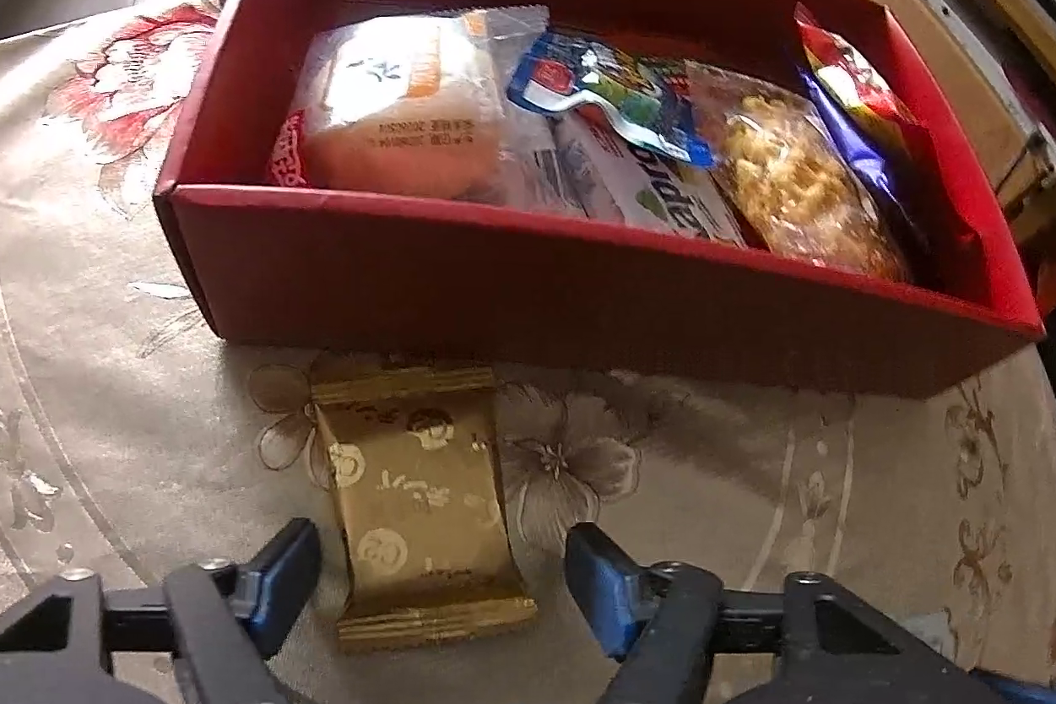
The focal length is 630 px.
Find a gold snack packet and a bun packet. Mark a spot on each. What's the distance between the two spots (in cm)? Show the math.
Gold snack packet: at (430, 503), depth ≈ 15.4 cm
Bun packet: at (404, 106), depth ≈ 13.9 cm
Gap across the image ≈ 9.5 cm
Depth gap = 15.4 - 13.9 = 1.5 cm
Total distance = √(gap across the image² + depth gap²) = √(9.5² + 1.5²) = 9.6 cm
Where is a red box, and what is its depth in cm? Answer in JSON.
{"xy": [522, 292], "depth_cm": 14.1}
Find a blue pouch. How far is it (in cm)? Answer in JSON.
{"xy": [607, 98], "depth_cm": 17.3}
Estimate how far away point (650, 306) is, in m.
0.146
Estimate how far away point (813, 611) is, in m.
0.080
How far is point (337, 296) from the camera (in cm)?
14.5
